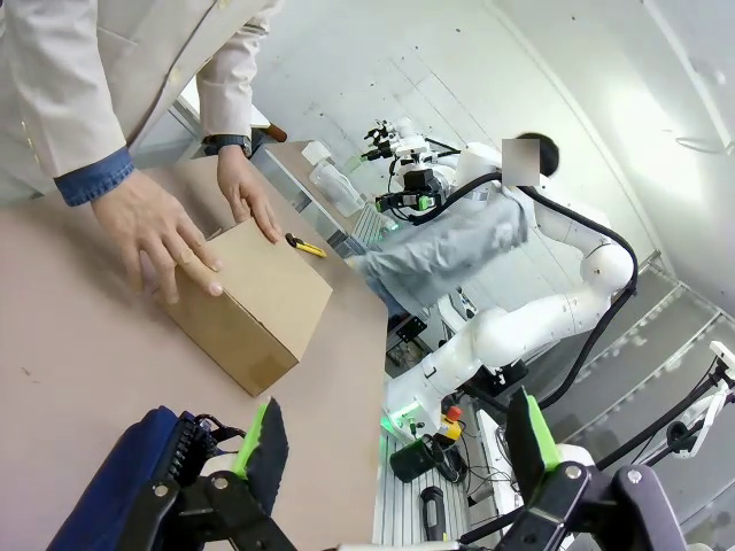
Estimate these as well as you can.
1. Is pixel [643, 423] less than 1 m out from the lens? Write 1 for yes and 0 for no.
0
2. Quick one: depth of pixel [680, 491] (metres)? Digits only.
1.82
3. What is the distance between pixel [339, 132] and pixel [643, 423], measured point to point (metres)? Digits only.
3.21
